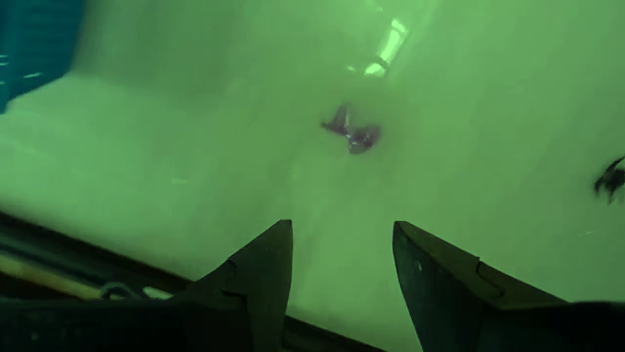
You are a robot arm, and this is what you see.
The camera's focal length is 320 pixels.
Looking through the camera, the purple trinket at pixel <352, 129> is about 21 centimeters away.
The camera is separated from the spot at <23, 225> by 22 centimeters.
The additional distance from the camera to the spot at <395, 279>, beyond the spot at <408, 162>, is 3 centimeters.
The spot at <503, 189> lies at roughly 23 centimeters from the camera.
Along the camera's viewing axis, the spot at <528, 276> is 25 centimeters out.
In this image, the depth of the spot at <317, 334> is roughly 26 centimeters.
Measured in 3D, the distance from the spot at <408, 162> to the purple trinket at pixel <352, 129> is 5 centimeters.
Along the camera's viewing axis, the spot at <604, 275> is 25 centimeters out.
